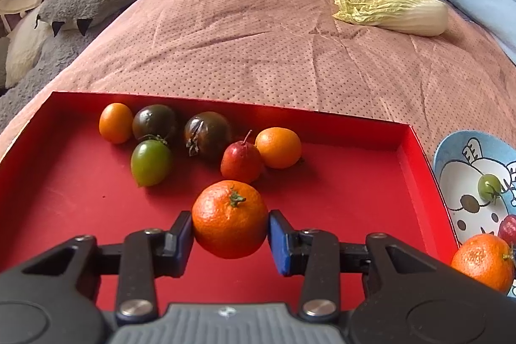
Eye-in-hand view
- If the red tray near (362, 177) were pushed directly away from the centre of the photo, which way would it move in the image, right or left?
A) right
B) left
- A) right
- In image pixel coordinates, with x growing rightward, does the red fruit near (241, 161) have a smaller x value than the green tomato near (152, 157)?
A) yes
B) no
- B) no
- To move the view from the red fruit near (241, 161) over to the green tomato near (152, 157), should the frame pan right or left?
A) right
B) left
- B) left
